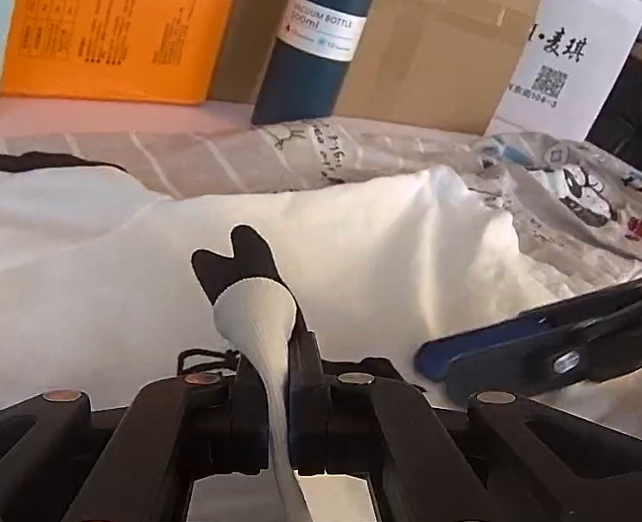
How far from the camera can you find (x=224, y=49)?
20.53 inches

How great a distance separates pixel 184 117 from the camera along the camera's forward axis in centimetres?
49.6

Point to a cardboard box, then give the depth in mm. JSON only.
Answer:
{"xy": [458, 11], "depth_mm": 648}

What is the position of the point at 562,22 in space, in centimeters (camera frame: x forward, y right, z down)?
(79.9, 33.6, -31.8)

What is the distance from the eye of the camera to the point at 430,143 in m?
0.646

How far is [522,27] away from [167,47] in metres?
0.451

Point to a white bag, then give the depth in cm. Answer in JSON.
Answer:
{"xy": [579, 55], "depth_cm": 82.9}

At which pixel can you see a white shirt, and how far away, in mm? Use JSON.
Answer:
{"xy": [78, 254], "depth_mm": 248}

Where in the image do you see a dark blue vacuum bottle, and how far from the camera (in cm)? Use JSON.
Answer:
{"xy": [327, 3], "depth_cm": 46.8}

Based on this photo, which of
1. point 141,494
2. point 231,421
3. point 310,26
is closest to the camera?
point 141,494

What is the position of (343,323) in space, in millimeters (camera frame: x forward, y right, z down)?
(282, 10, 28)

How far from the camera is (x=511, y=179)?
57.1 centimetres

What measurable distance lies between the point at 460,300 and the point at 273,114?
251mm

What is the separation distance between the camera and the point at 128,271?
252 mm

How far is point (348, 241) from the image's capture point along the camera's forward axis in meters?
0.347

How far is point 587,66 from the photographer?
838mm

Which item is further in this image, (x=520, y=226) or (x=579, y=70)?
(x=579, y=70)

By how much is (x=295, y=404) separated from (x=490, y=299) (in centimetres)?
26.9

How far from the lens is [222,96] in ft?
1.801

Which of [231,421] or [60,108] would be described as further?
[60,108]

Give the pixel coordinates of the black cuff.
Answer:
[238,264]

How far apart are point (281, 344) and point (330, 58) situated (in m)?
0.413
